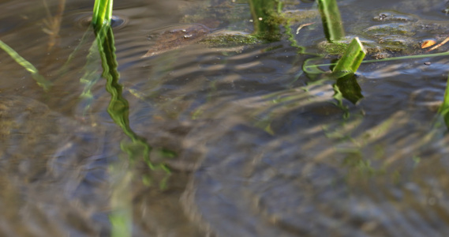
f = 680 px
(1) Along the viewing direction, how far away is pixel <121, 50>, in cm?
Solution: 63.3 centimeters.
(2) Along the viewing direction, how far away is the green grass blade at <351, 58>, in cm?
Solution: 54.9 centimeters.
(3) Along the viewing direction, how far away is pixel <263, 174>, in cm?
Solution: 48.8 centimeters.
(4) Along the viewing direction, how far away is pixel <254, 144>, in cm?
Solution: 51.3 centimeters.
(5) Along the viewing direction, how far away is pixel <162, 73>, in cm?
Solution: 59.4 centimeters.
